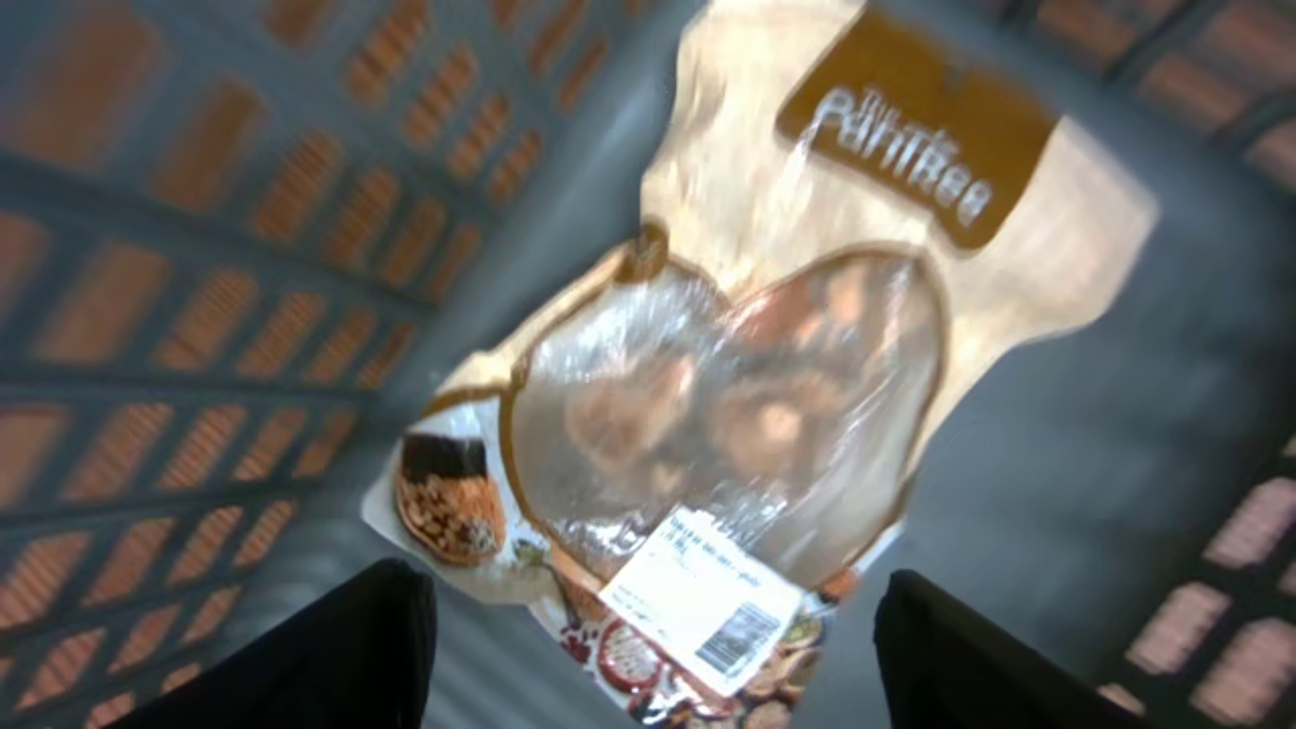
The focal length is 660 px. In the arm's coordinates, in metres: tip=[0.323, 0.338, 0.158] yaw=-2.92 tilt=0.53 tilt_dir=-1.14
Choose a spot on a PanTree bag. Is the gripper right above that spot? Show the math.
PanTree bag: at (644, 478)
Spot straight below the gripper: (687, 502)
Offset right in the image: about -0.013 m
Offset up in the image: about 0.007 m
Image right, in the arm's axes = (cos(yaw), sin(yaw)) = (cos(-2.92), sin(-2.92)) = (-0.976, -0.220)
Image up, in the arm's axes = (-sin(yaw), cos(yaw)) = (0.220, -0.976)
Move = offset right * image right + offset up * image up = -0.013 * (-0.976, -0.220) + 0.007 * (0.220, -0.976) = (0.014, -0.004) m
Goal = tip + move = (0.323, 0.338) + (0.014, -0.004) = (0.337, 0.334) m
Length of the move = sqrt(0.014^2 + (-0.004)^2) = 0.015 m
Lined up (within 0.02 m)? 0.015 < 0.02, so yes
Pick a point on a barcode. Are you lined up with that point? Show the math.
Barcode: at (736, 644)
Spot straight below the gripper: (687, 502)
Offset right in the image: about 0.015 m
Offset up in the image: about -0.040 m
Image right, in the arm's axes = (cos(yaw), sin(yaw)) = (cos(-2.92), sin(-2.92)) = (-0.976, -0.220)
Image up, in the arm's axes = (-sin(yaw), cos(yaw)) = (0.220, -0.976)
Move = offset right * image right + offset up * image up = 0.015 * (-0.976, -0.220) + (-0.040) * (0.220, -0.976) = (-0.023, 0.036) m
Goal = tip + move = (0.323, 0.338) + (-0.023, 0.036) = (0.300, 0.374) m
Length of the move = sqrt((-0.023)^2 + 0.036^2) = 0.043 m
Lined up (within 0.02 m)? 0.043 >= 0.02, so no
